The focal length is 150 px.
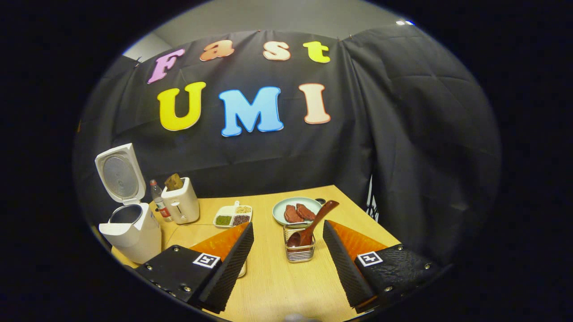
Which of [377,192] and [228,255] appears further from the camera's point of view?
[377,192]

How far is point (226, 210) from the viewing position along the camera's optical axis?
56.0cm

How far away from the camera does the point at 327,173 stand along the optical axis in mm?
878

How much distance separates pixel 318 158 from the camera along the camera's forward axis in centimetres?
84.8

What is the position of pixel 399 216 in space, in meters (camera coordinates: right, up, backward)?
(0.687, -0.361, -0.629)

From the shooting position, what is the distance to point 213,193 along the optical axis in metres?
0.770

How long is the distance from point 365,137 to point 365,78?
504 millimetres

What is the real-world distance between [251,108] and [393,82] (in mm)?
904

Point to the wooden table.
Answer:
(268,286)

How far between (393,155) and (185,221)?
1110 millimetres

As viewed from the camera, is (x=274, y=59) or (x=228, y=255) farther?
(x=274, y=59)

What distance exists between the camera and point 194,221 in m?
0.474

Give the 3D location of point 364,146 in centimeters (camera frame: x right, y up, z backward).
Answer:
(49.2, 13.3, -83.2)

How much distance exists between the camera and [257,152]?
2.595 feet

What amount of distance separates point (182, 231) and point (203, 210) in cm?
18.4

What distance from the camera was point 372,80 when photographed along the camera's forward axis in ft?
2.349

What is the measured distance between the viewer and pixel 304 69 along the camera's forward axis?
2.447 feet

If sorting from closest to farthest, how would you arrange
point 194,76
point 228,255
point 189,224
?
point 228,255 → point 189,224 → point 194,76
